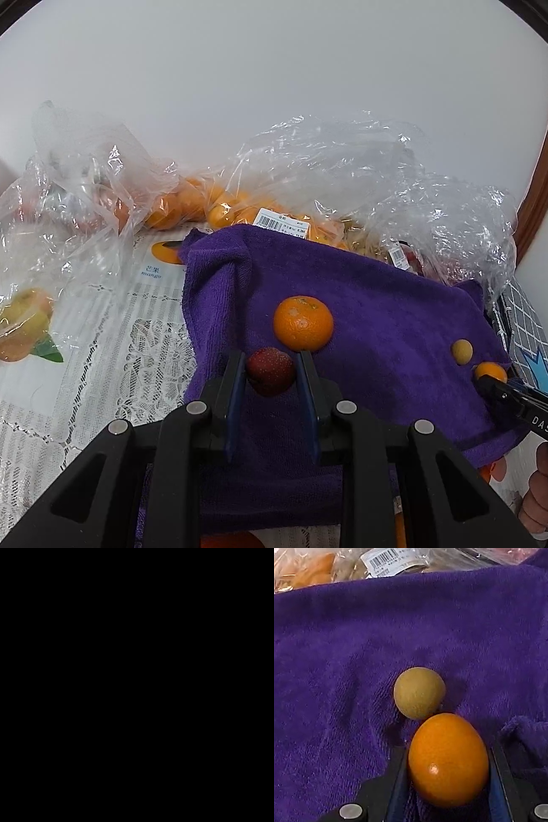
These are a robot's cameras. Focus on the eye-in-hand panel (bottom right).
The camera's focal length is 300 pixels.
| the pale tan round fruit near (418, 692) width | 1.0 inches |
